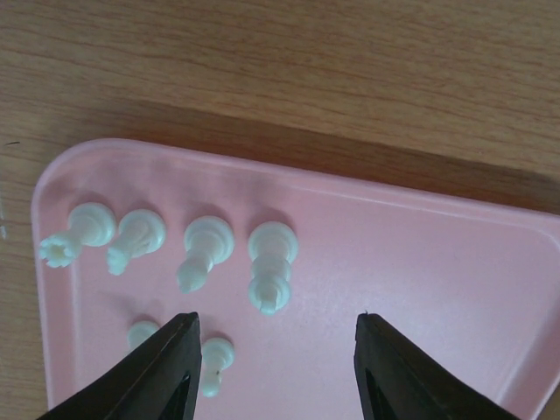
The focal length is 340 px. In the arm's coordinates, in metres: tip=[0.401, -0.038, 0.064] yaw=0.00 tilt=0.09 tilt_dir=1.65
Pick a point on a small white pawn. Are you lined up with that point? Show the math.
Small white pawn: pixel (92, 223)
Going straight down, the gripper lands at: (279, 316)
Gap right in the image ≈ -0.069 m
Gap up in the image ≈ 0.018 m
Image right, in the arm's axes = (cos(yaw), sin(yaw)) = (cos(0.00), sin(0.00)) = (1.000, 0.000)
Image up, in the arm's axes = (-sin(yaw), cos(yaw)) = (0.000, 1.000)
Move = gap right × image right + gap up × image up = -0.069 × (1.000, 0.000) + 0.018 × (0.000, 1.000) = (-0.069, 0.018) m
Target = tip + move = (0.401, -0.038) + (-0.069, 0.018) = (0.332, -0.020) m
Distance to move = √((-0.069)² + 0.018²) = 0.071 m
Lined up (within 0.02 m)? 0.071 ≥ 0.02, so no
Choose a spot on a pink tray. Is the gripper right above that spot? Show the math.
Pink tray: pixel (461, 273)
Going straight down, the gripper lands at: (279, 316)
Gap right in the image ≈ 0.076 m
Gap up in the image ≈ -0.007 m (measured parallel to the ground, though from here the point appears above the landing spot)
Image right, in the arm's axes = (cos(yaw), sin(yaw)) = (cos(0.00), sin(0.00)) = (1.000, 0.000)
Image up, in the arm's axes = (-sin(yaw), cos(yaw)) = (0.000, 1.000)
Move = gap right × image right + gap up × image up = 0.076 × (1.000, 0.000) + (-0.007) × (0.000, 1.000) = (0.076, -0.007) m
Target = tip + move = (0.401, -0.038) + (0.076, -0.007) = (0.477, -0.045) m
Distance to move = √(0.076² + (-0.007)²) = 0.076 m
Lined up (within 0.02 m)? 0.076 ≥ 0.02, so no
